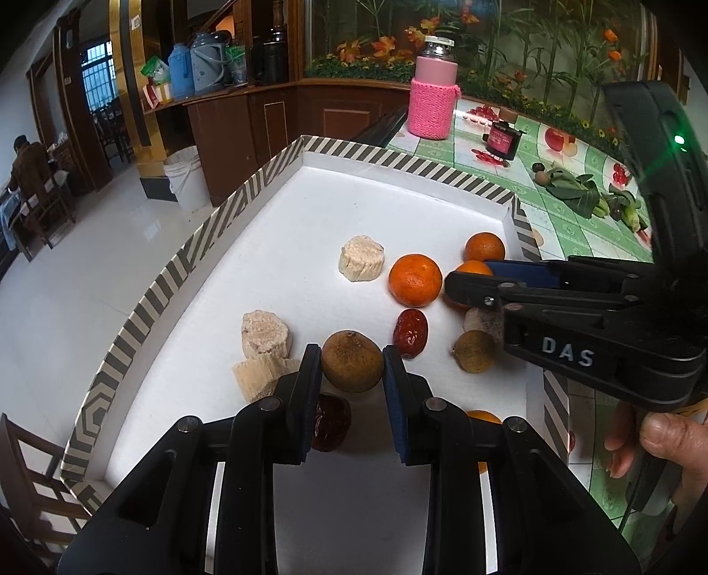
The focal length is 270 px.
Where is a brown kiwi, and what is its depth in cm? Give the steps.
Location: (352, 362)
Endpoints: (352, 330), (352, 392)
Size in the image = 392 - 330 = 62 px
Real size ~ 2.6 cm
Depth = focal length * real size / size in the image = 270 * 2.6 / 62 = 11.3 cm
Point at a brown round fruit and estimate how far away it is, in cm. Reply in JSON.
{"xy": [473, 350], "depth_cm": 13.1}
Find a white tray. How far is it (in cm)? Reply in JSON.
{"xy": [350, 510], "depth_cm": 9.4}
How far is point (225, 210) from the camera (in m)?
0.161
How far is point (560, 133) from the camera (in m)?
0.395
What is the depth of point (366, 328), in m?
0.155
